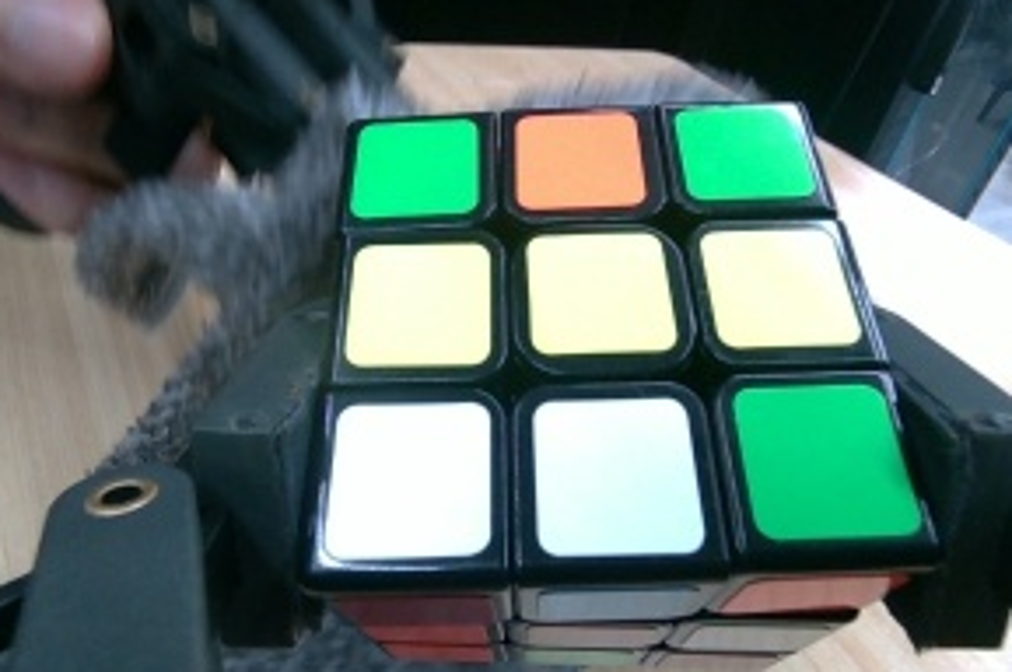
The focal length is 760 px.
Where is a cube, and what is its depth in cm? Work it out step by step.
Location: (604, 330)
Endpoints: (327, 386), (891, 386)
Size in pixels = 891 - 327 = 564 px
Physical size ≈ 6.0 cm
Depth = focal length * physical size / size in pixels = 760 * 6.0 / 564 = 8.1 cm
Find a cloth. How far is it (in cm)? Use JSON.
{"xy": [201, 257], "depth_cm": 14.6}
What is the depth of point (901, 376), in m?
0.080
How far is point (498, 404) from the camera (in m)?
0.081
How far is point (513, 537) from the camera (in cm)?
7.4
